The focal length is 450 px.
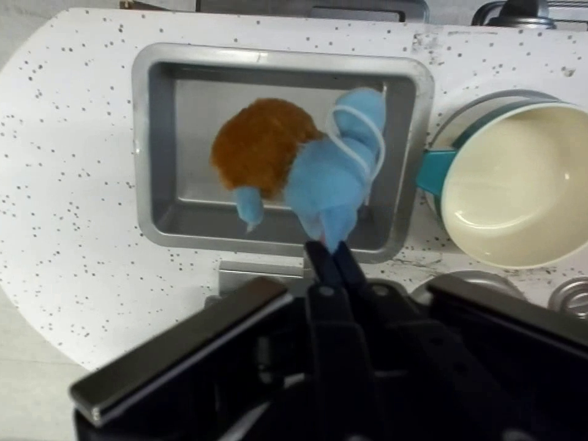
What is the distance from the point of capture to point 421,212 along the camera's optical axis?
416 mm

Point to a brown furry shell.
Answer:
(263, 144)

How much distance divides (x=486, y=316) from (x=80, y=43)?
38.0 cm

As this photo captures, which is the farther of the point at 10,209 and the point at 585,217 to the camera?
the point at 10,209

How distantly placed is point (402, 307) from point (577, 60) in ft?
1.155

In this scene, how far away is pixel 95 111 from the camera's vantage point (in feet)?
1.271

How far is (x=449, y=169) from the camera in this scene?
32.7 cm

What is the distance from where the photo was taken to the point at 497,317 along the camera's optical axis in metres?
0.118

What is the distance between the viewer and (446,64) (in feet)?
1.233

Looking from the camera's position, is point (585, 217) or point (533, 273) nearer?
point (585, 217)

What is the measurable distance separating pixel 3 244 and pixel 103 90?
0.643 ft

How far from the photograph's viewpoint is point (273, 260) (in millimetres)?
434

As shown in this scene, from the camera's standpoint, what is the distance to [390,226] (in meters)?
0.425

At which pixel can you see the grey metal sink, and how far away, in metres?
(143, 147), 0.397 metres

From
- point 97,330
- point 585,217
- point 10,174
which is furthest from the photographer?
point 97,330

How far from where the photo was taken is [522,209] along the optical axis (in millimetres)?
378

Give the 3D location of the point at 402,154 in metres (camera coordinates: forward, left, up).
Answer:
(0.406, -0.095, 0.058)

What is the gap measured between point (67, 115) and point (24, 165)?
6.8cm

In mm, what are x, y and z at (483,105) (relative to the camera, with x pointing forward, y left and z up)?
(361, -145, 89)
